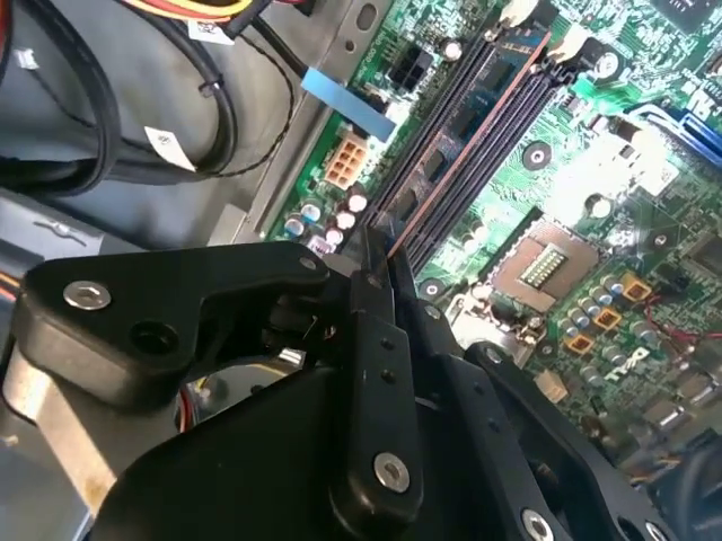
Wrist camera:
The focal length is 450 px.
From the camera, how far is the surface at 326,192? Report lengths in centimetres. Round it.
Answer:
19 cm
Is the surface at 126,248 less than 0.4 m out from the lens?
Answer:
yes
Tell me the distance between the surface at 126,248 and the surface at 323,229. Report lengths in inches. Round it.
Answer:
3 in
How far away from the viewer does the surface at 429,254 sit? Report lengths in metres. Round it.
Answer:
0.20 m
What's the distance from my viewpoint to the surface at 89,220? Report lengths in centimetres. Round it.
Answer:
21 cm
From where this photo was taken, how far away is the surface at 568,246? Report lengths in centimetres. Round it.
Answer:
20 cm
